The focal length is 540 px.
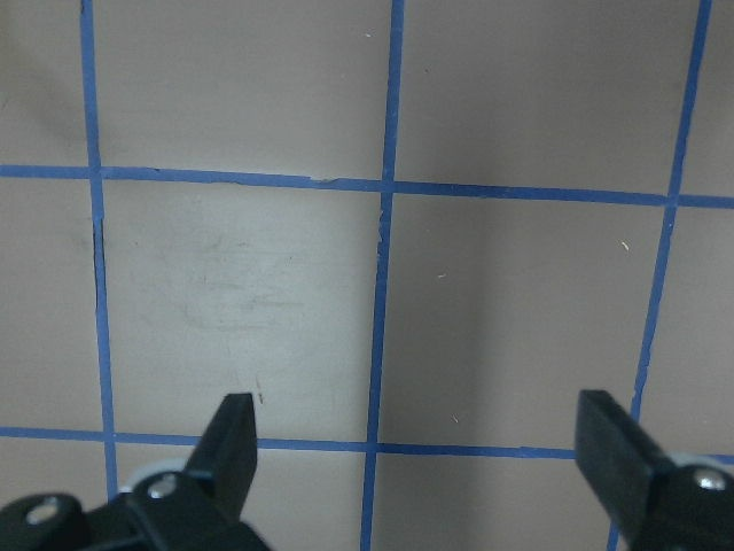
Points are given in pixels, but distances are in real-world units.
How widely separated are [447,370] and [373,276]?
4.32 inches

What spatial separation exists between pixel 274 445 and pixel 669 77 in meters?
0.462

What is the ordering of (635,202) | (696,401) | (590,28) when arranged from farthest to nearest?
(696,401) > (635,202) > (590,28)

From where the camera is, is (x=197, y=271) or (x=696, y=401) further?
(x=696, y=401)

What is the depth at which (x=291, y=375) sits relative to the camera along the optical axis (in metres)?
0.481

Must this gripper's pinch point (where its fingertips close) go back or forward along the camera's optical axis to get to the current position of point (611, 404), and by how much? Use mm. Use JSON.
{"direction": "back", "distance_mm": 28}

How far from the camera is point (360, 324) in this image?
0.471m

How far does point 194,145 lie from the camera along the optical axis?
435mm

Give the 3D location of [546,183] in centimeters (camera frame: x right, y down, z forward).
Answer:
(14.1, -7.5, 44.6)

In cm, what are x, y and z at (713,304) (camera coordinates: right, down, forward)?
(29.8, 2.7, 47.2)

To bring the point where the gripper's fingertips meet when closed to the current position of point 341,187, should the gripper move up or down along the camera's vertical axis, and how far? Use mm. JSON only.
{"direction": "up", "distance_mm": 110}

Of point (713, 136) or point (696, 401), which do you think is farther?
point (696, 401)

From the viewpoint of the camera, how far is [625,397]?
19.30 inches

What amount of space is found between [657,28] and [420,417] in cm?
37.9

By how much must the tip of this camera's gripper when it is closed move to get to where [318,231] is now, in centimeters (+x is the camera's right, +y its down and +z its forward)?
(-6.1, -7.4, 29.3)

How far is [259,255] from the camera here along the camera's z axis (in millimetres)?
456

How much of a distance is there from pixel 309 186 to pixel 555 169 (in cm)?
20.4

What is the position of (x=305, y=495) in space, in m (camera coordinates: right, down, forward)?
(-0.067, 0.210, 0.508)

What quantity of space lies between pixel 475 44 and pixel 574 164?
12.6 centimetres

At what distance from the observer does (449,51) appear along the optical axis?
422 mm

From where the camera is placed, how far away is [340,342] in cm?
47.5

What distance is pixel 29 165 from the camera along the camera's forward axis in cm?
43.7

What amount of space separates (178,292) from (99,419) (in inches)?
5.71

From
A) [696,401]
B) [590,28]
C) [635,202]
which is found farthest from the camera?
[696,401]

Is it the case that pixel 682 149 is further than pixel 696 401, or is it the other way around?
pixel 696 401

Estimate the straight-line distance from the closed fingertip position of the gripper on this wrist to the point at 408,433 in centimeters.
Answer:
35.4

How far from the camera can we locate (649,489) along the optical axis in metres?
0.106
